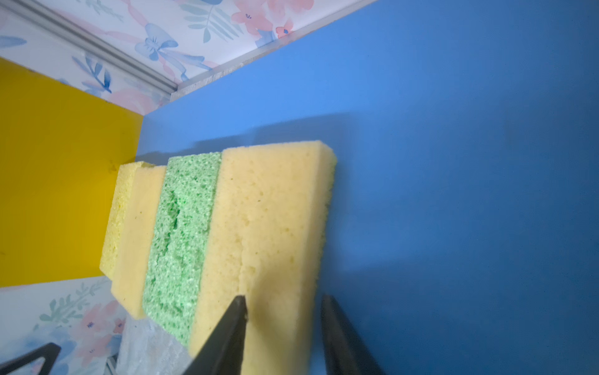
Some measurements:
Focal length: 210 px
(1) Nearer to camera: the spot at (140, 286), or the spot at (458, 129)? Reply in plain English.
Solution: That would be the spot at (458, 129).
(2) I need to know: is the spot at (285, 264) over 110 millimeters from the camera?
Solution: No.
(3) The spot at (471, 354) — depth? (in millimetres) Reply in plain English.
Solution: Looks like 68 millimeters.
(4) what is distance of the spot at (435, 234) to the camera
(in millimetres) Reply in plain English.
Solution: Roughly 78 millimeters.
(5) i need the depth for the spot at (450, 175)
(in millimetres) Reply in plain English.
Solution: I'd say 78 millimeters.
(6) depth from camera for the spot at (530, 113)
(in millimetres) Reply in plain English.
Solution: Roughly 68 millimeters.
